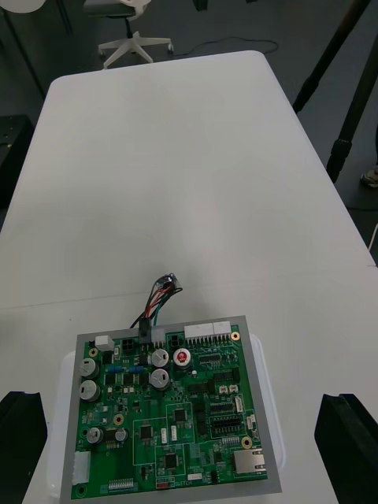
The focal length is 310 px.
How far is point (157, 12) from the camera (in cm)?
339.9
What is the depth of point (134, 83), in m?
1.00
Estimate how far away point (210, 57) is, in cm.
106.3
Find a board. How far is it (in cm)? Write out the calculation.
Position in the image: (208, 419)
Edges: (78, 419), (252, 401)
Size in the image = sqrt((252 - 78)^2 + (419 - 401)^2) = 175 px
Real size: about 17.2 cm
Depth = focal length * real size / size in the image = 310 * 17.2 / 175 = 30.5 cm
